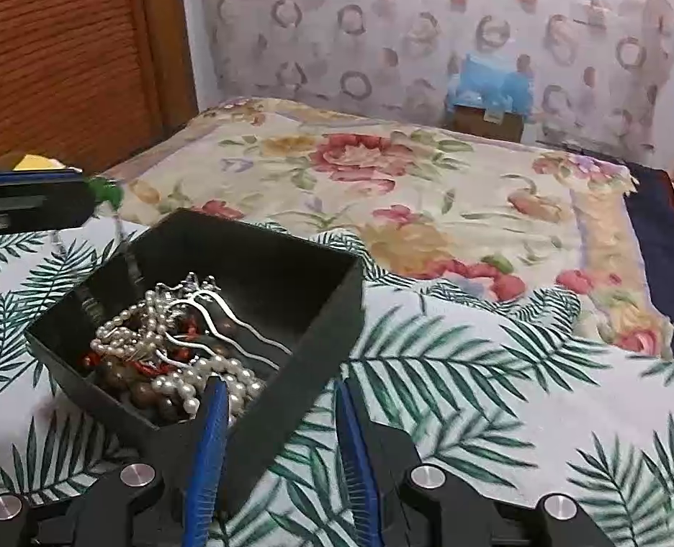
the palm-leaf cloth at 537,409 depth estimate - 21.1 centimetres
